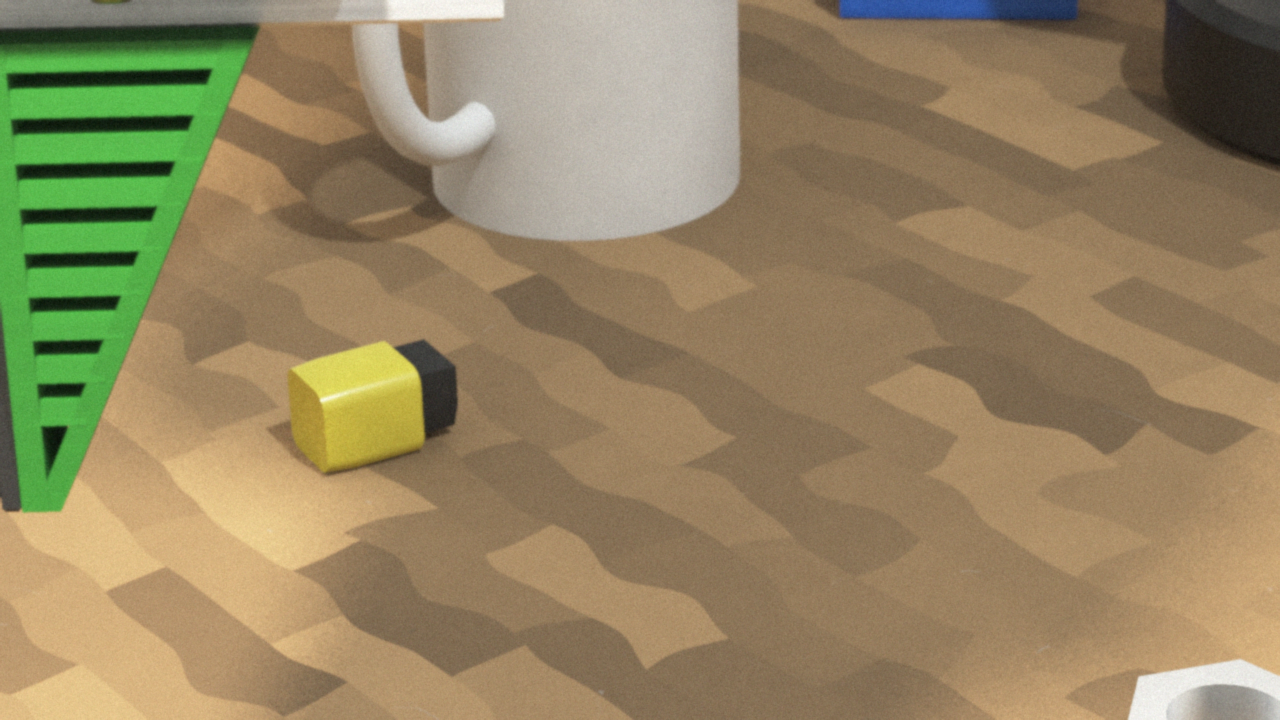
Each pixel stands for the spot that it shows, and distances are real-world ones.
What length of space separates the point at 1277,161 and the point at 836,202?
0.108m

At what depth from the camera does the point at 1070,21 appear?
33.73 inches

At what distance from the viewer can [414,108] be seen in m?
0.708

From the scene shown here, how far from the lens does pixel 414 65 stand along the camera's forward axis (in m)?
0.841

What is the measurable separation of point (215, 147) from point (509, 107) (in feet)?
0.335

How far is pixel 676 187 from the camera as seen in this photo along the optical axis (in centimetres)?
73.9

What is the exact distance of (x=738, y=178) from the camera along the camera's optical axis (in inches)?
30.10

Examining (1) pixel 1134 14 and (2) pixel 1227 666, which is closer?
(2) pixel 1227 666

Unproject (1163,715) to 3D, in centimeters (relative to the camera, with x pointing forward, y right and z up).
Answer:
(52.1, 8.6, -5.9)

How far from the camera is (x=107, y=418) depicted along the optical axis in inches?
26.13

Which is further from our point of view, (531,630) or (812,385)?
(812,385)

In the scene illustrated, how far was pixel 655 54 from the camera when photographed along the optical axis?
0.721m

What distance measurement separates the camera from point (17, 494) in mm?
342

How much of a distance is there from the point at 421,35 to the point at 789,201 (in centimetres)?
15.1

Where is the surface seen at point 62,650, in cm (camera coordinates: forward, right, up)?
(58.1, -10.6, -5.3)

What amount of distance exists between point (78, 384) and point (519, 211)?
0.398 metres

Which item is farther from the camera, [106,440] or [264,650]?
[106,440]
